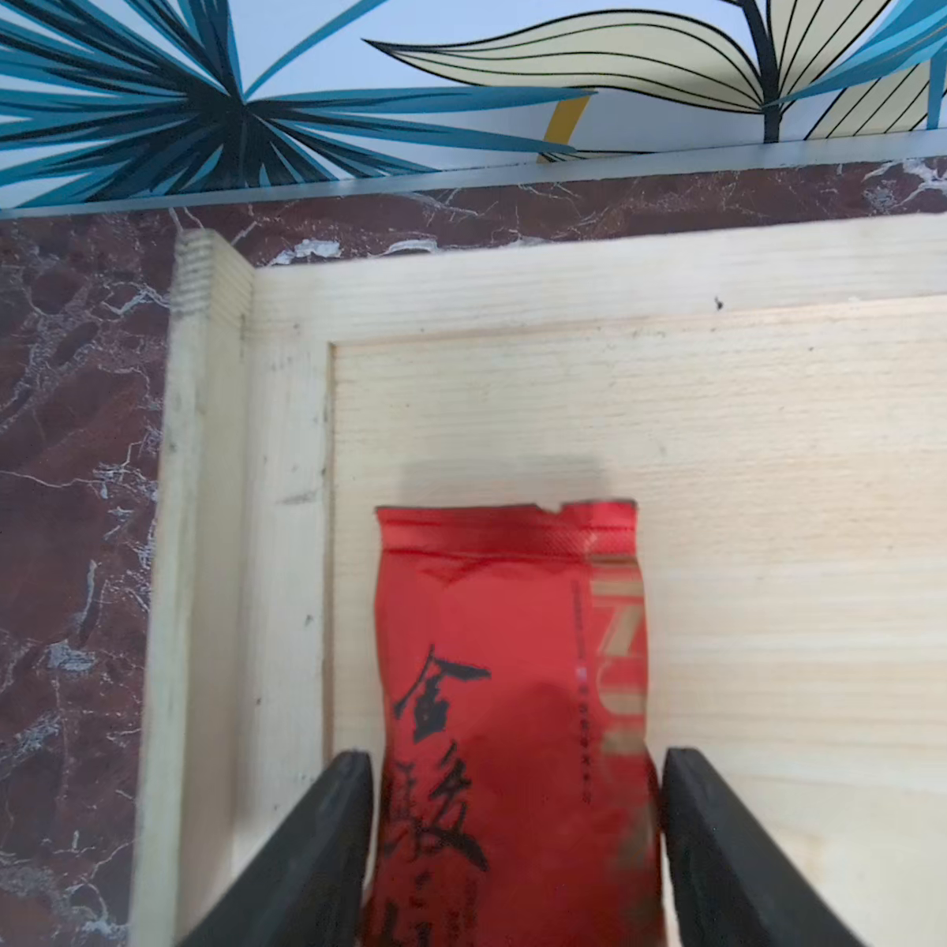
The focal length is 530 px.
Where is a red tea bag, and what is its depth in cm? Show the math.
Pixel: (519, 787)
Edge pixels: (387, 724), (644, 724)
Size in the image = 644 - 387 = 257 px
True size: about 4.0 cm
Distance from the camera = focal length * true size / size in the image = 530 * 4.0 / 257 = 8.2 cm
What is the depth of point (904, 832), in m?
0.105
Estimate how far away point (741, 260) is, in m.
0.120
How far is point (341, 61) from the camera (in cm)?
30.9
